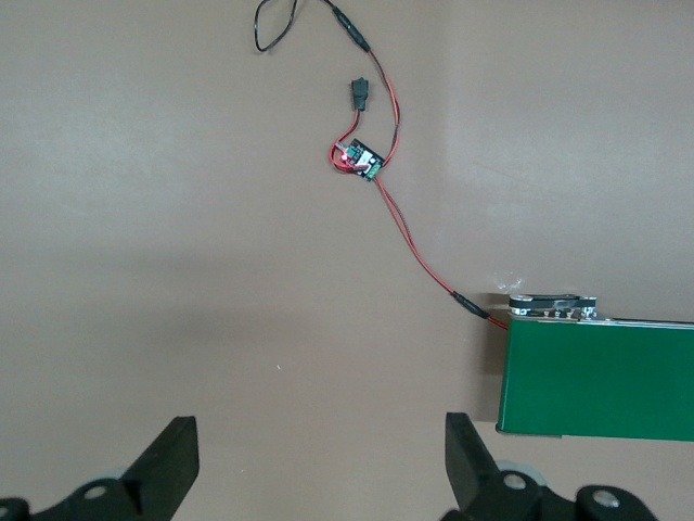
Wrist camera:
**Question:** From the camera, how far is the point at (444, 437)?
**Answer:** 61.1 cm

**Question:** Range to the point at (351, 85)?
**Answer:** 53.2 cm

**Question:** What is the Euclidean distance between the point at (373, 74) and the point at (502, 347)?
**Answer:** 41.0 cm

